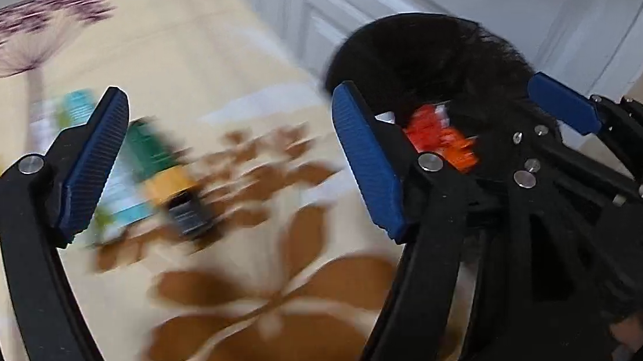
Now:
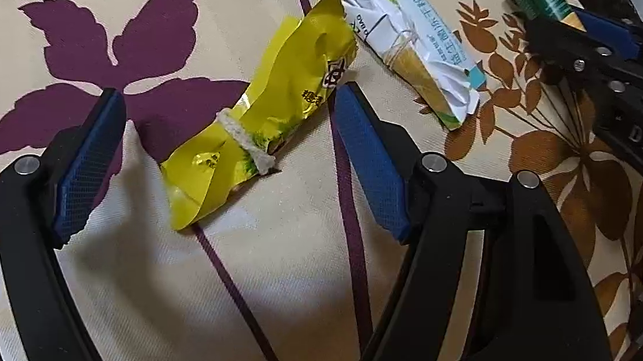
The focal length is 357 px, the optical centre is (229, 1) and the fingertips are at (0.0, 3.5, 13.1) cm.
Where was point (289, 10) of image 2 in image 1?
[17, 143]
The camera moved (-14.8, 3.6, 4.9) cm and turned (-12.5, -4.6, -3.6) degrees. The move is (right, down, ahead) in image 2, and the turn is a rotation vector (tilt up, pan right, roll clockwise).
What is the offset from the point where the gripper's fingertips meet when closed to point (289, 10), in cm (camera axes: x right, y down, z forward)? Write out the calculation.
Same point in image 1: (17, 143)
Lens distortion: too large to triangulate
Depth ~ 16.0 cm
Right of the camera = (x - centre x) * depth / focal length = (289 - 229) * 16.0 / 357 = 2.7 cm
Down from the camera = (y - centre y) * depth / focal length = (10 - 1) * 16.0 / 357 = 0.4 cm
From the fingertips = (right, down, depth) - fingertips = (2.7, 0.4, 16.0) - (0.0, 3.5, 13.1) = (2.7, -3.1, 2.9) cm
Between the fingers? no
